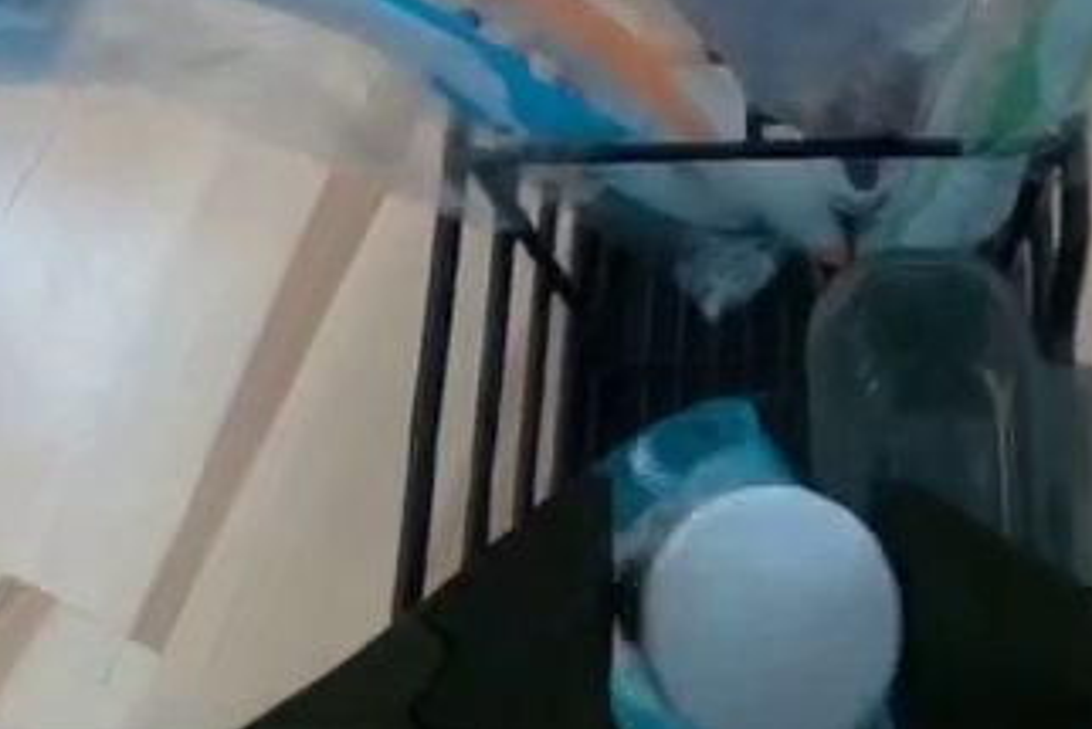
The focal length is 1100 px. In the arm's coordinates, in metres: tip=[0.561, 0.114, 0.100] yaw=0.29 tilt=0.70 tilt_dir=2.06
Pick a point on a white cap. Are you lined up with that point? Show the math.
White cap: at (768, 612)
Spot straight below the gripper: (744, 519)
Error right in the image ≈ 0.003 m
Error up in the image ≈ -0.011 m
Image right, in the arm's axes = (cos(yaw), sin(yaw)) = (cos(0.29), sin(0.29)) = (0.958, 0.286)
Image up, in the arm's axes = (-sin(yaw), cos(yaw)) = (-0.286, 0.958)
Move = error right · image right + error up · image up = 0.003 · (0.958, 0.286) + (-0.011) · (-0.286, 0.958) = (0.006, -0.010) m
Goal = tip + move = (0.561, 0.114) + (0.006, -0.010) = (0.567, 0.104) m
Distance to move = √(0.006² + (-0.010)²) = 0.012 m
Lined up (within 0.02 m)? 0.012 < 0.02, so yes
